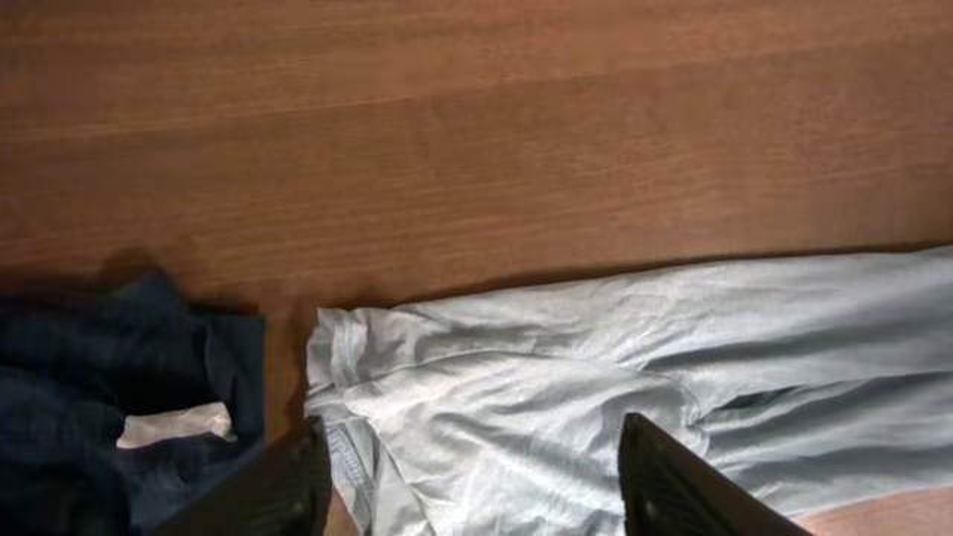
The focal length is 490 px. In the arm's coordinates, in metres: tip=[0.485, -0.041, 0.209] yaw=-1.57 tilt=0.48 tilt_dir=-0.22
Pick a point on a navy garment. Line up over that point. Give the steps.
Navy garment: pixel (121, 355)
Where the gripper would land: (438, 326)
Gap right in the picture ≈ -0.177 m
Gap up in the picture ≈ -0.014 m
Picture right, in the arm's axes = (cos(yaw), sin(yaw)) = (cos(-1.57), sin(-1.57)) = (0.001, -1.000)
Picture up, in the arm's axes = (-sin(yaw), cos(yaw)) = (1.000, 0.001)
Move = gap right × picture right + gap up × picture up = -0.177 × (0.001, -1.000) + (-0.014) × (1.000, 0.001) = (-0.014, 0.177) m
New position = tip + move = (0.485, -0.041) + (-0.014, 0.177) = (0.471, 0.136) m
Length of the move = √((-0.014)² + 0.177²) = 0.178 m
Lined up to begin with (within 0.02 m)? 0.178 ≥ 0.02, so no
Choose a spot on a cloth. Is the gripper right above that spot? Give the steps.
Cloth: pixel (779, 358)
Where the gripper would land: (438, 326)
Gap right in the picture ≈ 0.242 m
Gap up in the picture ≈ -0.025 m
Picture right, in the arm's axes = (cos(yaw), sin(yaw)) = (cos(-1.57), sin(-1.57)) = (0.001, -1.000)
Picture up, in the arm's axes = (-sin(yaw), cos(yaw)) = (1.000, 0.001)
Move = gap right × picture right + gap up × picture up = 0.242 × (0.001, -1.000) + (-0.025) × (1.000, 0.001) = (-0.025, -0.242) m
New position = tip + move = (0.485, -0.041) + (-0.025, -0.242) = (0.460, -0.283) m
Length of the move = √((-0.025)² + (-0.242)²) = 0.243 m
Lined up (within 0.02 m)? 0.243 ≥ 0.02, so no
